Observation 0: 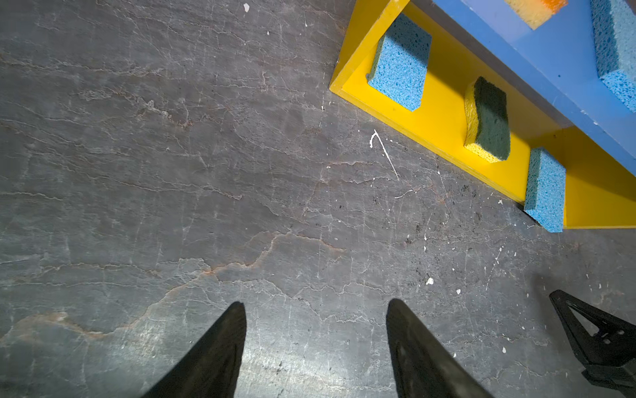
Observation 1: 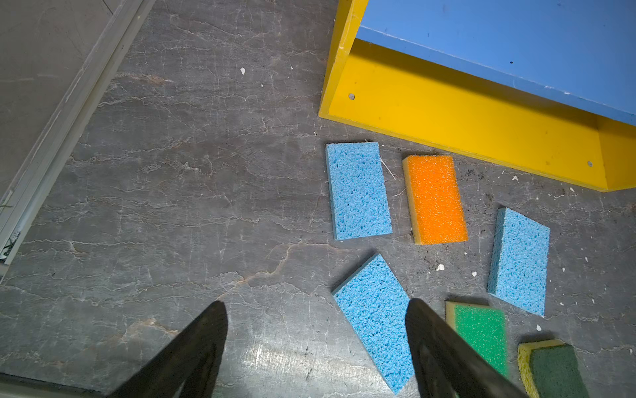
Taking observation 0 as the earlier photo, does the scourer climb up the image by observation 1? no
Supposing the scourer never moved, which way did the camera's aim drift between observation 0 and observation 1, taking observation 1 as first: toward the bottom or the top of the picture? the bottom
